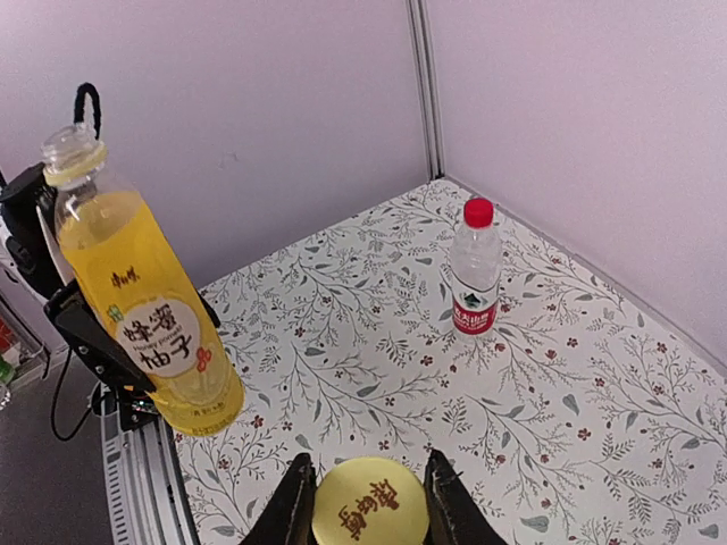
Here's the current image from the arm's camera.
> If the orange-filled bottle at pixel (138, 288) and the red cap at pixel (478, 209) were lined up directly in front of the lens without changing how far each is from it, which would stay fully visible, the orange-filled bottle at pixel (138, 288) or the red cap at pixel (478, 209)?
the orange-filled bottle
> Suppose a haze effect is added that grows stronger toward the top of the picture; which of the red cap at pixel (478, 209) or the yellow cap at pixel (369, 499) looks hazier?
the red cap
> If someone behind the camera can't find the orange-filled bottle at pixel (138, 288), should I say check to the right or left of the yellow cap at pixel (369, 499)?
left
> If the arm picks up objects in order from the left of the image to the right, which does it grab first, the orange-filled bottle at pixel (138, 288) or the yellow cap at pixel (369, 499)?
the orange-filled bottle
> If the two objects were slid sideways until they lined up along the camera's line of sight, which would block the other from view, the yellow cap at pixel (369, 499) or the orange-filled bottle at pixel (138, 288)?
the yellow cap
